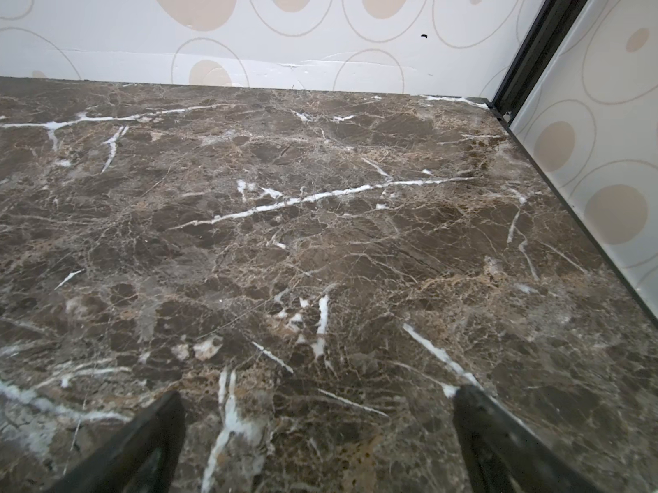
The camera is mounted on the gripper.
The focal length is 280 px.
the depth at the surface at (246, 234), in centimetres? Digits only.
21.4
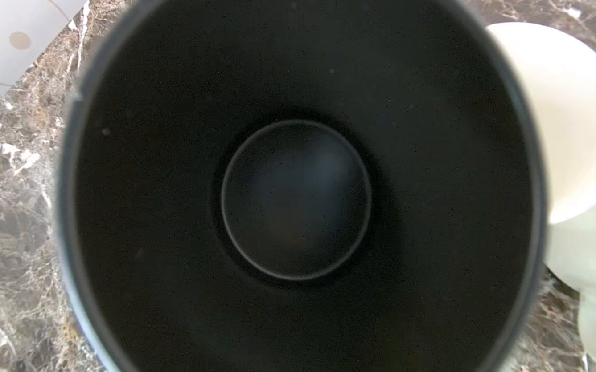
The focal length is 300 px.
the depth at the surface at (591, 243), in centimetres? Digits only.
13.2
